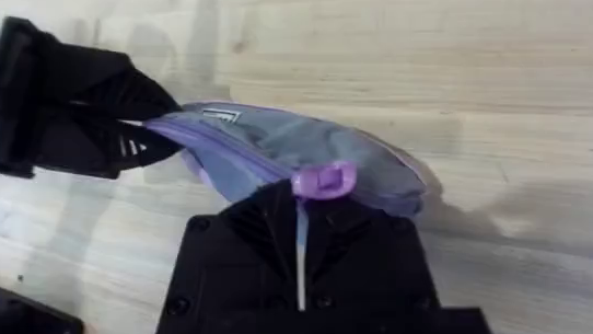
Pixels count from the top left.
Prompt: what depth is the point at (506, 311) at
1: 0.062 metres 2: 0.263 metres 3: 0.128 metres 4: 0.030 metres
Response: 2: 0.263 metres

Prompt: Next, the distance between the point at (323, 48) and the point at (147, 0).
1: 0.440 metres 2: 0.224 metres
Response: 2: 0.224 metres

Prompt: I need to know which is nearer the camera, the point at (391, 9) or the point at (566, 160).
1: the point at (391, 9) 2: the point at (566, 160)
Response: 2: the point at (566, 160)

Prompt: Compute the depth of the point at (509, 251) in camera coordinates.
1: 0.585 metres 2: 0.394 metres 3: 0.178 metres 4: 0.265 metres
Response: 4: 0.265 metres

